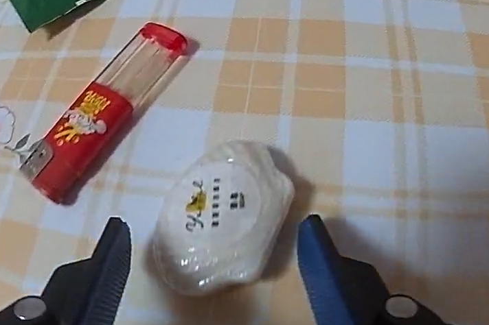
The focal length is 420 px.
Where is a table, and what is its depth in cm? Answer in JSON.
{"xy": [455, 14], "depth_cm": 16.4}
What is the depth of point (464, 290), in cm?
10.9
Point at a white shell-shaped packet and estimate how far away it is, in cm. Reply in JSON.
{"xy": [225, 220], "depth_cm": 12.0}
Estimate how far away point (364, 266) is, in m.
0.090
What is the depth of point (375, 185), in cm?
13.2
